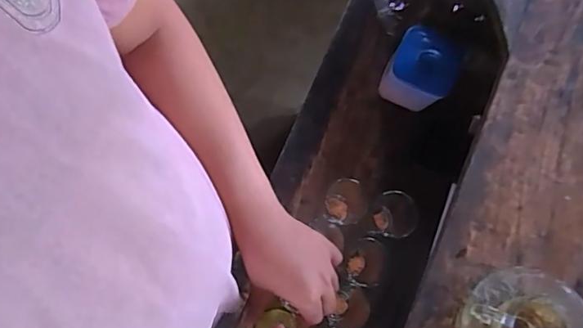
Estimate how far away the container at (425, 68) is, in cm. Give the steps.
Endpoints: (438, 33), (401, 107)
Physical size ≈ 12.0 cm
Size in pixels = √((438 - 401)² + (107 - 33)²) = 83 px
Focal length ≈ 470 px
Depth = focal length × physical size / size in pixels = 470 × 12.0 / 83 = 68.0 cm
